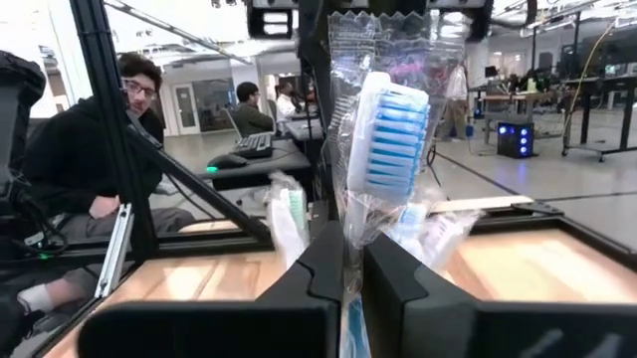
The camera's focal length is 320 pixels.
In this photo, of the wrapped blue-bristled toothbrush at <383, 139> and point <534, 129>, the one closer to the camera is the wrapped blue-bristled toothbrush at <383, 139>.
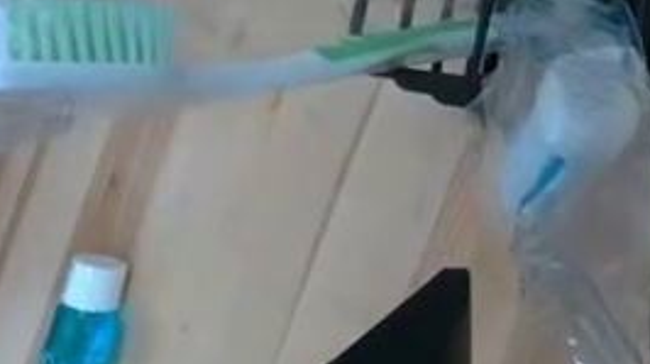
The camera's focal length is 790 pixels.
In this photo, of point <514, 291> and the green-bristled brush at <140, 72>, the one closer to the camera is the green-bristled brush at <140, 72>.
